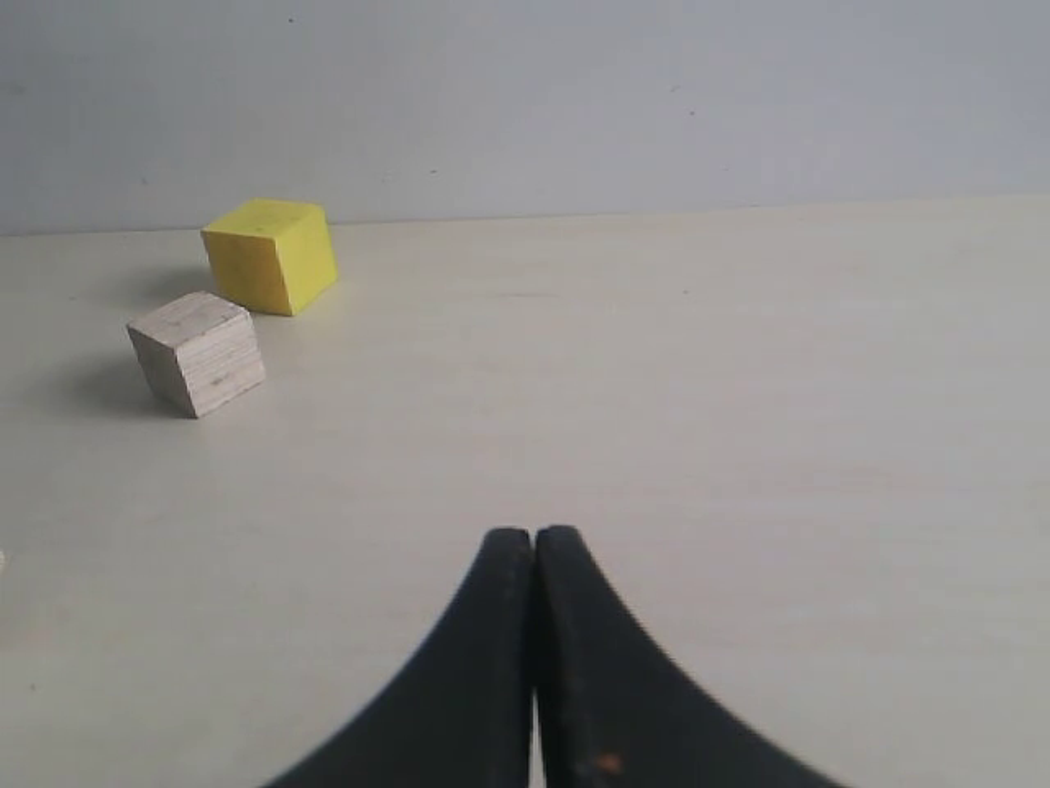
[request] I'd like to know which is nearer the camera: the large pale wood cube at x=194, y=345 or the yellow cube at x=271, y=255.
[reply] the large pale wood cube
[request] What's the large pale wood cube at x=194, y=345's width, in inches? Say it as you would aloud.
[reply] three inches
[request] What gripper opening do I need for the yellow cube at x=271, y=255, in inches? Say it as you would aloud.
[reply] three inches
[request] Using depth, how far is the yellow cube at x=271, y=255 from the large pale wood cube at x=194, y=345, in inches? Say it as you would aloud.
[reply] four inches
